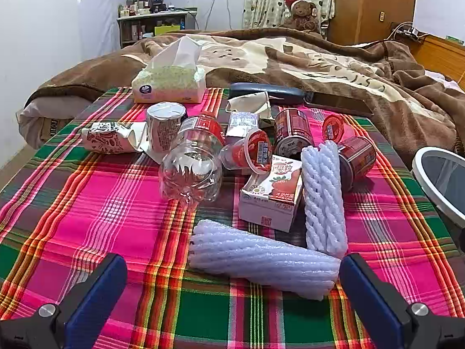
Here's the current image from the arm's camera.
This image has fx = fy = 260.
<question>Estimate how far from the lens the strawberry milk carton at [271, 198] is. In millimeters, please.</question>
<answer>215 millimeters</answer>
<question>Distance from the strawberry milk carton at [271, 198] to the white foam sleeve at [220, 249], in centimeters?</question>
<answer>6.4 centimeters</answer>
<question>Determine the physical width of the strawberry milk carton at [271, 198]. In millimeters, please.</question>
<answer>49 millimeters</answer>
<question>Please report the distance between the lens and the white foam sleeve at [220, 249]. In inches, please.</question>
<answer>7.1 inches</answer>
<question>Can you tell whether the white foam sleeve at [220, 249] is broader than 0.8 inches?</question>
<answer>yes</answer>
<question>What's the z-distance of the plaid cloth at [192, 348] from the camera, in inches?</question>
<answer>5.5 inches</answer>
